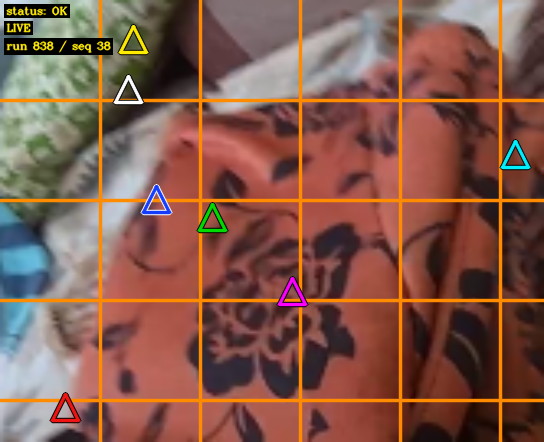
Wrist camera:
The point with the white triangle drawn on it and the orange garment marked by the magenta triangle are forty-nine centimetres apart.
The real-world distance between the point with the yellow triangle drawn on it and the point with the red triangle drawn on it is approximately thirty-eight centimetres.
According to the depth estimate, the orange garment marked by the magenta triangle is sixteen centimetres from the camera.
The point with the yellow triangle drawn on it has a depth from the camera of fifty-two centimetres.
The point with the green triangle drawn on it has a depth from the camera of twenty-two centimetres.
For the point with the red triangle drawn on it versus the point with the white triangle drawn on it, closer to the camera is the point with the red triangle drawn on it.
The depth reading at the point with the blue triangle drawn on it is twenty-six centimetres.
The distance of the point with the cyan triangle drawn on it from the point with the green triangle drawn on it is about thirteen centimetres.
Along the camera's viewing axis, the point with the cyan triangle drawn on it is sixteen centimetres out.
